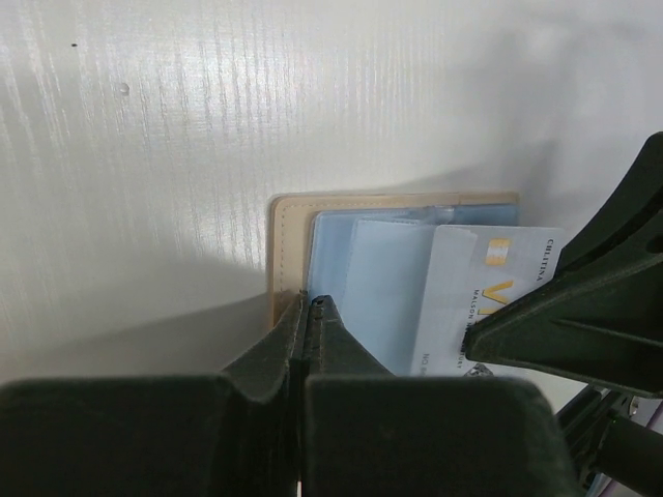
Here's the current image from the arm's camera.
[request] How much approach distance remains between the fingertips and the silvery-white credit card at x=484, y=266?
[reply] 1.7 centimetres
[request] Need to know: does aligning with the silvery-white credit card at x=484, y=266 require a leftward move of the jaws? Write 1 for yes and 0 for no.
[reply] 0
